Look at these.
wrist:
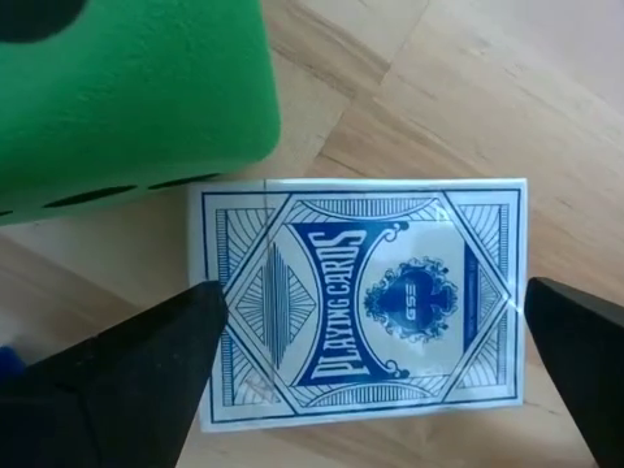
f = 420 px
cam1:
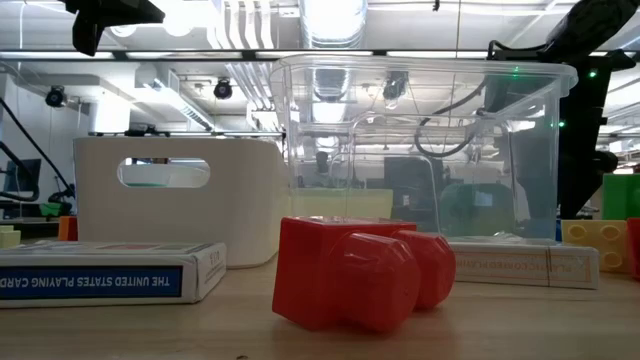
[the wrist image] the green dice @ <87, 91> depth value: 4.6 cm
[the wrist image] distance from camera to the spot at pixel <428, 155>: 12.6 cm
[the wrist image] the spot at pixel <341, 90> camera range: 12.3 cm
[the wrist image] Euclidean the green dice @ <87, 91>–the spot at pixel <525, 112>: 12.4 cm
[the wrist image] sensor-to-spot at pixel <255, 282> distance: 12.2 cm
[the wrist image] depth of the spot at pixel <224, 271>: 12.3 cm
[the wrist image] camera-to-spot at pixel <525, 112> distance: 12.8 cm
